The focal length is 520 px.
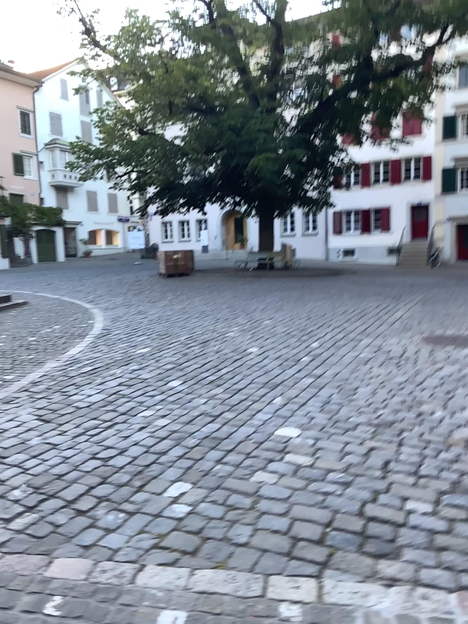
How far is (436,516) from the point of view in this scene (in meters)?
2.49

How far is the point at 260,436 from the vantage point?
3564 mm

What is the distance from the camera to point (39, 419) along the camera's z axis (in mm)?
3928

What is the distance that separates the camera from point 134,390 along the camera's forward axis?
462cm

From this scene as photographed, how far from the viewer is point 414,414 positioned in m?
3.81

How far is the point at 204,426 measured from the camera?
3768 mm

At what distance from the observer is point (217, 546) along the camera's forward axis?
2305mm

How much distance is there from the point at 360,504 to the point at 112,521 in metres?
1.25

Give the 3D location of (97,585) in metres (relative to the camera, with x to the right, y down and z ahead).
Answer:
(-0.54, 1.11, 2.06)

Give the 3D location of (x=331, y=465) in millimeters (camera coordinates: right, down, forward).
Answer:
(584, 952, 3070)

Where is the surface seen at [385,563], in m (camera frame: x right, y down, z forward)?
(0.63, 1.08, 2.16)

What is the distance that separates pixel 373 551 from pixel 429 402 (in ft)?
6.71

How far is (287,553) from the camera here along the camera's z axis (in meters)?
2.23

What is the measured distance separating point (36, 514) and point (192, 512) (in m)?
0.79

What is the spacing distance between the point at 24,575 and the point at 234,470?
128 centimetres

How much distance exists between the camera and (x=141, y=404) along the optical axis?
4254 mm
